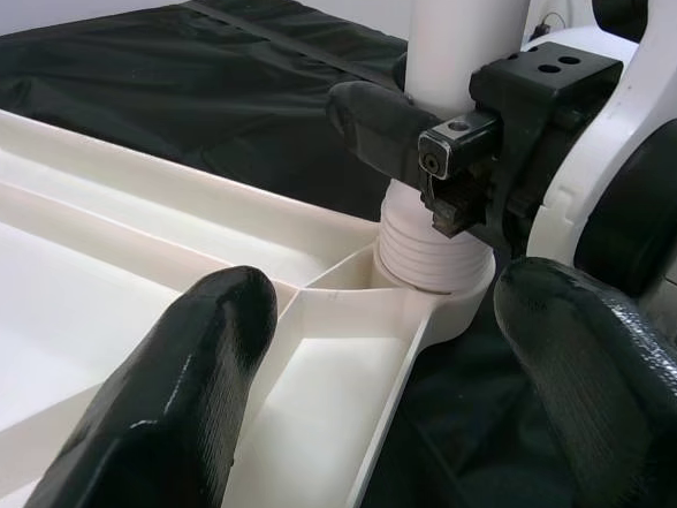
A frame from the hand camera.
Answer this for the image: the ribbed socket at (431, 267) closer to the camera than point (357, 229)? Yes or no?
yes
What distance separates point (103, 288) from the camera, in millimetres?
210
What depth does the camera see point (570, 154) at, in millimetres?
106
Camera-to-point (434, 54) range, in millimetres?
139
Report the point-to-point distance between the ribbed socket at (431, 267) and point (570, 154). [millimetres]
83
